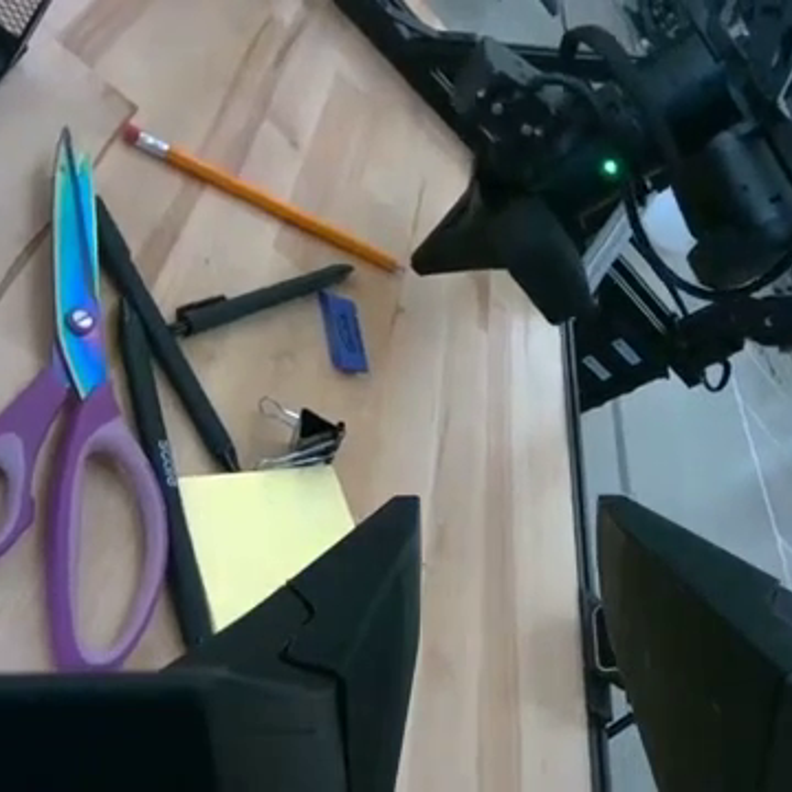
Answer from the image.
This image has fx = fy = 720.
Give the lateral move that would center the gripper on the purple-handled scissors at pixel column 67, row 476. Use centimeters.
=> Probably 13.6 cm to the left.
Could you tell me how far to the left or right the black binder clip at pixel column 300, row 432 is from the fingers, in centimeters?
=> Best guess: 7.5 cm to the left.
I want to know how far the purple-handled scissors at pixel column 67, row 476 is from the camera. Use centimeters.
=> Its depth is about 23.5 cm.
Would the black binder clip at pixel column 300, row 432 remain out ahead of the end effector after it moves 26 cm forward? Reply YES or NO.
=> NO.
